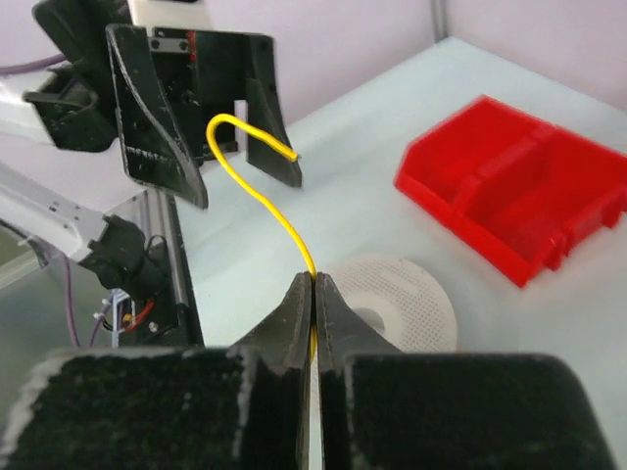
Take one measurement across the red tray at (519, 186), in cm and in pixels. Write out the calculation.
Physical span: about 18.2 cm
Opposite edges: (466, 241), (559, 127)
Apparent span = sqrt((559 - 466)^2 + (241 - 127)^2) = 147 px
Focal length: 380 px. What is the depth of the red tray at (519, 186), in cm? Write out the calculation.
Depth = focal length * physical span / apparent span = 380 * 18.2 / 147 = 47.0 cm
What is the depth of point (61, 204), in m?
0.508
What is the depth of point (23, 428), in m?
0.031
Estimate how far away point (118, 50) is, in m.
0.228
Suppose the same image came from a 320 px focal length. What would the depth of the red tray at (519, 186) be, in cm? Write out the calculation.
Depth = focal length * physical span / apparent span = 320 * 18.2 / 147 = 39.6 cm
